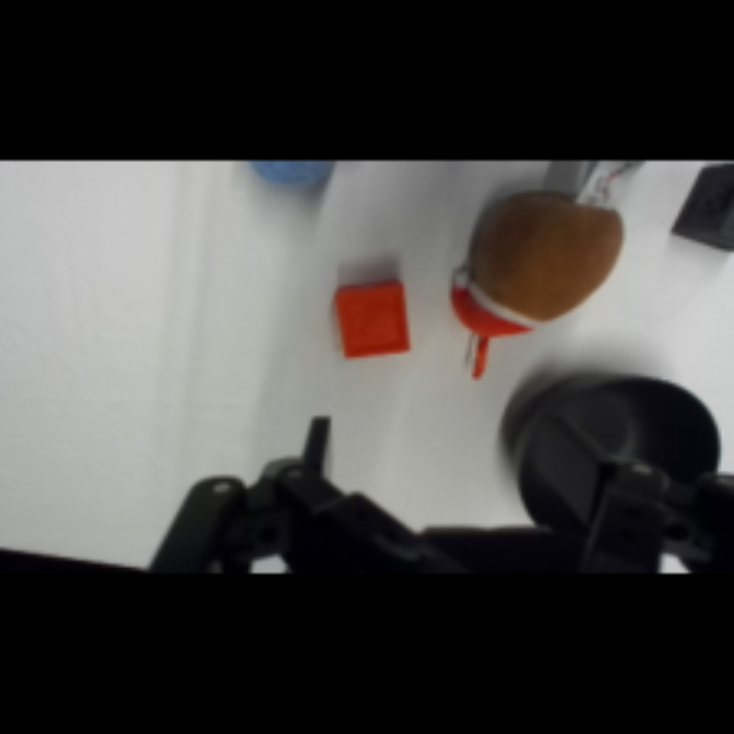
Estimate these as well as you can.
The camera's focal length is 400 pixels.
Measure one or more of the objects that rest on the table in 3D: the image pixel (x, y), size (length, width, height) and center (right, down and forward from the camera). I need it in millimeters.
1. brown plush toy: [535, 257], [141, 90, 83], [116, -75, 320] mm

